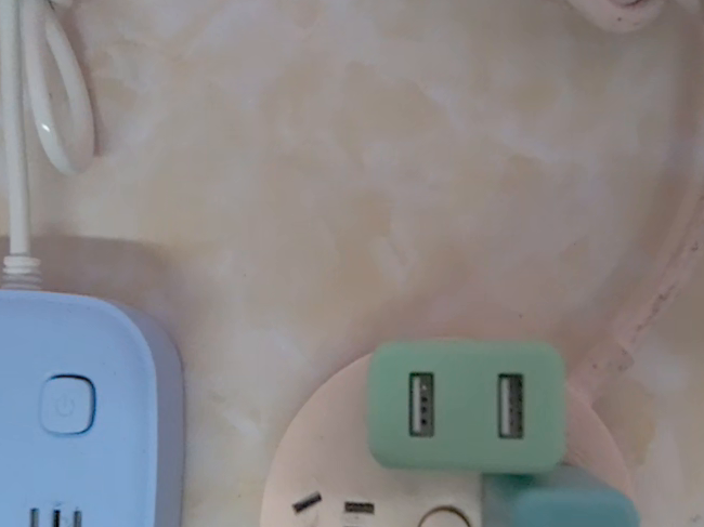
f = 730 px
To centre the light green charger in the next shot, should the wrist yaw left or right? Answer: right
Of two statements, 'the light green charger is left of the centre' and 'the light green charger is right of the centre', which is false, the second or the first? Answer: the first
